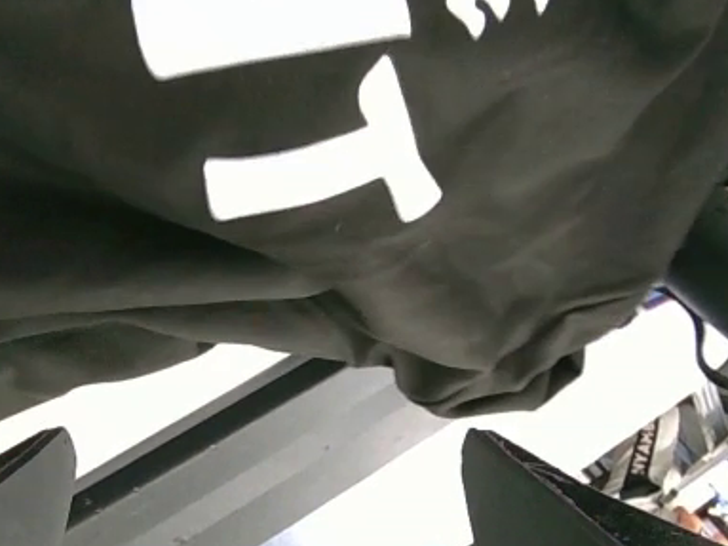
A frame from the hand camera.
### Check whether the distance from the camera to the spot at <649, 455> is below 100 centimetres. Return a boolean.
false

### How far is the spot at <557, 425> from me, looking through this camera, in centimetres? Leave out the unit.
61.4

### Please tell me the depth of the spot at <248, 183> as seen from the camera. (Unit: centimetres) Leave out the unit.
14.5

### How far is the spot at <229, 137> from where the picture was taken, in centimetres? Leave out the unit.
14.0

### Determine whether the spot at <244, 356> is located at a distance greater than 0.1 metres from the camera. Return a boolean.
true

